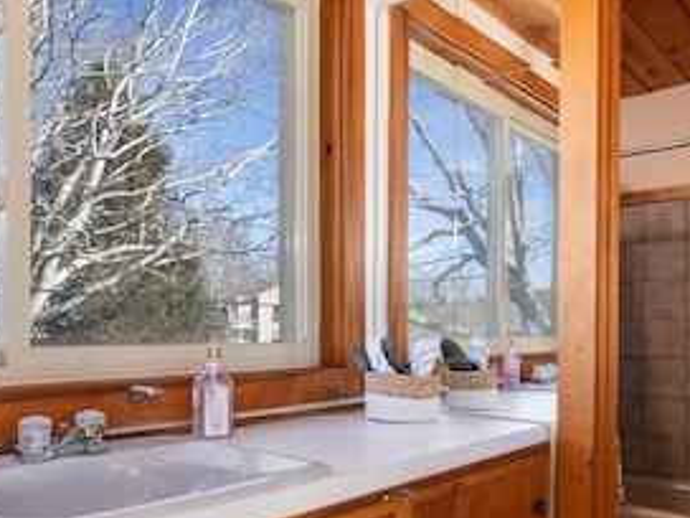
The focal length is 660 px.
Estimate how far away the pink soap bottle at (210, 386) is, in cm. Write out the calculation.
Edges: (213, 334), (212, 439)
Actual size ≈ 22.0 cm
Apparent size = √((213 - 212)² + (439 - 334)²) = 105 px
Distance from the camera = focal length · actual size / apparent size = 660 · 22.0 / 105 = 138.3 cm
